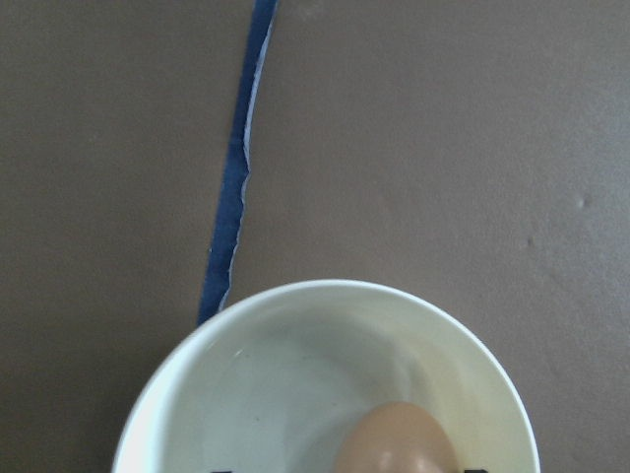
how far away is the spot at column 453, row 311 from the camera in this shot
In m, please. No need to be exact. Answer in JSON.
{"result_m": 0.18}
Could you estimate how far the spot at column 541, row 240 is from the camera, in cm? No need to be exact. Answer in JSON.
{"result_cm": 19}
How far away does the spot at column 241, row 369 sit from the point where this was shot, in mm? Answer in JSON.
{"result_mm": 163}
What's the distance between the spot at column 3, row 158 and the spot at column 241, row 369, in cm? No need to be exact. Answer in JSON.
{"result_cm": 12}
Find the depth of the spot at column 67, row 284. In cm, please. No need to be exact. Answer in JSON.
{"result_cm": 17}
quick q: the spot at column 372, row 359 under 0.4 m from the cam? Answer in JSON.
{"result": true}
